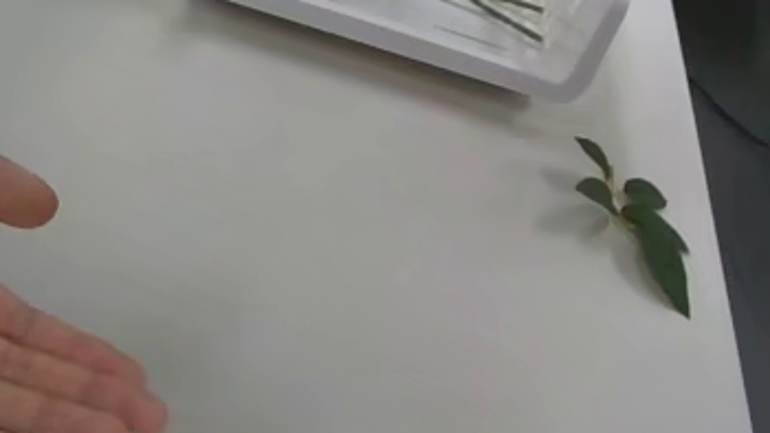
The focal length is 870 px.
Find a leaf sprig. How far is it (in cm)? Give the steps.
Pixel: (641, 209)
Endpoints: (577, 140), (685, 270)
Apparent size = sqrt((685 - 577)**2 + (270 - 140)**2) = 169 px
Physical size ~ 14.0 cm
Distance from the camera = focal length * physical size / apparent size = 870 * 14.0 / 169 = 72.1 cm
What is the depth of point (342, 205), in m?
0.597
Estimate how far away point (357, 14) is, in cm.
69.3
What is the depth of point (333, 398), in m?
0.490
